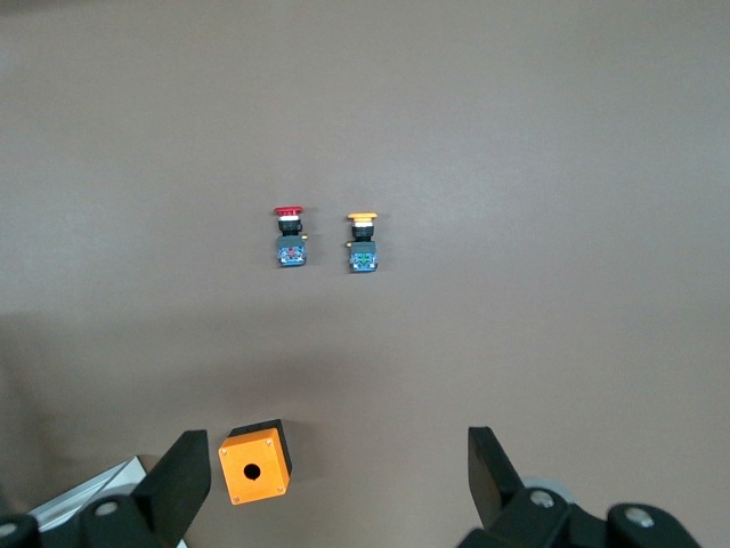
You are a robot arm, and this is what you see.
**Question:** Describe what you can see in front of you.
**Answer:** You are looking at a plain grey surface with two small push-button components lying side by side, one with a red cap and one with a yellow-orange cap. Nearer to you is an orange and black box with a round hole in its face. The dark fingers of your gripper show at the bottom, with part of a pale, silvery object by the left one.

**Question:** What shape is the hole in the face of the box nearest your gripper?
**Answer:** Round.

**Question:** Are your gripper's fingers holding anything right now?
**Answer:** No, nothing is held.

**Question:** What's the distance from my viewpoint to the point at 227,379? Report lengths in inches. Reply in plain English.
**Answer:** 24 inches, roughly.

